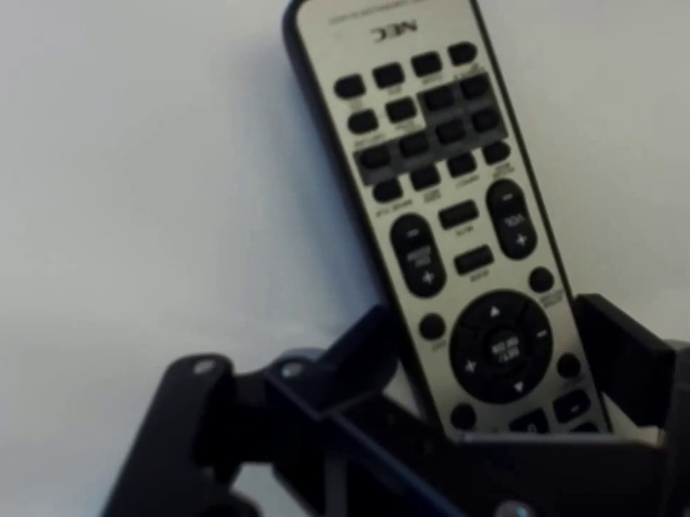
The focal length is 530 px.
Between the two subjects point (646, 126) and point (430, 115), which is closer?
point (430, 115)

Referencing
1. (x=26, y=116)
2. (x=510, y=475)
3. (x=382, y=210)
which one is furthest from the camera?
(x=26, y=116)

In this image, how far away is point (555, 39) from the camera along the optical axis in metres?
0.159

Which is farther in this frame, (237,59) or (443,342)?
(237,59)

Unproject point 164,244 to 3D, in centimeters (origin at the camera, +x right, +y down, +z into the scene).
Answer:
(-5.2, -0.4, 15.6)

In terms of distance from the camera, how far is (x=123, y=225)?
155 mm

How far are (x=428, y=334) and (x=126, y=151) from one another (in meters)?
0.099

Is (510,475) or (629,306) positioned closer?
(510,475)

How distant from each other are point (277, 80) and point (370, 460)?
0.361 feet

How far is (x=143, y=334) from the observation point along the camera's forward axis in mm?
157

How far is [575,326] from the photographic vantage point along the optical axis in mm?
140

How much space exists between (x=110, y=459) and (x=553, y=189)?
0.156 m

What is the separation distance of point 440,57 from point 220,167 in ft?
0.226

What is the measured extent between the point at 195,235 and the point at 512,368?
0.316ft

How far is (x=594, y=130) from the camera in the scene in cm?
16.1

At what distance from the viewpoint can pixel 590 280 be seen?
0.539ft

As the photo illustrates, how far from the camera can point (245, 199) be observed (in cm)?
15.6

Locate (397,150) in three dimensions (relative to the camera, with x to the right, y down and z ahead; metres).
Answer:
(0.013, -0.027, 0.131)

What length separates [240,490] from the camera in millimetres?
87

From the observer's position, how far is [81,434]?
0.158 meters

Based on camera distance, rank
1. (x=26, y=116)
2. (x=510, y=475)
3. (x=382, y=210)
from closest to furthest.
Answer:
(x=510, y=475) < (x=382, y=210) < (x=26, y=116)

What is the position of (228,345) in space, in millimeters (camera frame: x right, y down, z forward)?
(-34, 26, 159)
